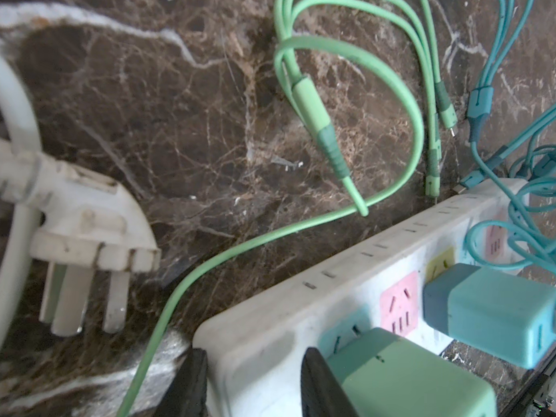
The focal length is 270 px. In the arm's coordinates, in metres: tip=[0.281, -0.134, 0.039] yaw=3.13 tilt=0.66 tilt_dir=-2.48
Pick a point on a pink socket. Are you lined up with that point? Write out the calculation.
Pink socket: pixel (400, 303)
Spot straight below the gripper: (253, 362)
Error right in the picture ≈ 0.090 m
Error up in the picture ≈ 0.001 m
Picture right, in the arm's axes = (cos(yaw), sin(yaw)) = (cos(3.13), sin(3.13)) = (-1.000, 0.012)
Picture up, in the arm's axes = (-sin(yaw), cos(yaw)) = (-0.012, -1.000)
Move = error right × picture right + error up × picture up = 0.090 × (-1.000, 0.012) + 0.001 × (-0.012, -1.000) = (-0.090, 0.000) m
Goal = tip + move = (0.281, -0.134) + (-0.090, 0.000) = (0.191, -0.134) m
Length of the move = √((-0.090)² + 0.000²) = 0.090 m
Lined up (within 0.02 m)? 0.090 ≥ 0.02, so no
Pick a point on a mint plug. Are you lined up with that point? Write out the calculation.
Mint plug: pixel (413, 390)
Spot straight below the gripper: (253, 362)
Error right in the picture ≈ 0.043 m
Error up in the picture ≈ -0.006 m
Picture right, in the arm's axes = (cos(yaw), sin(yaw)) = (cos(3.13), sin(3.13)) = (-1.000, 0.012)
Picture up, in the arm's axes = (-sin(yaw), cos(yaw)) = (-0.012, -1.000)
Move = error right × picture right + error up × picture up = 0.043 × (-1.000, 0.012) + (-0.006) × (-0.012, -1.000) = (-0.043, 0.007) m
Goal = tip + move = (0.281, -0.134) + (-0.043, 0.007) = (0.238, -0.127) m
Length of the move = √((-0.043)² + 0.007²) = 0.044 m
Lined up (within 0.02 m)? 0.044 ≥ 0.02, so no
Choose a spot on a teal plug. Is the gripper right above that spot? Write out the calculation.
Teal plug: pixel (492, 311)
Spot straight below the gripper: (253, 362)
Error right in the picture ≈ 0.120 m
Error up in the picture ≈ 0.000 m
Picture right, in the arm's axes = (cos(yaw), sin(yaw)) = (cos(3.13), sin(3.13)) = (-1.000, 0.012)
Picture up, in the arm's axes = (-sin(yaw), cos(yaw)) = (-0.012, -1.000)
Move = error right × picture right + error up × picture up = 0.120 × (-1.000, 0.012) + 0.000 × (-0.012, -1.000) = (-0.120, 0.001) m
Goal = tip + move = (0.281, -0.134) + (-0.120, 0.001) = (0.161, -0.133) m
Length of the move = √((-0.120)² + 0.001²) = 0.120 m
Lined up (within 0.02 m)? 0.120 ≥ 0.02, so no
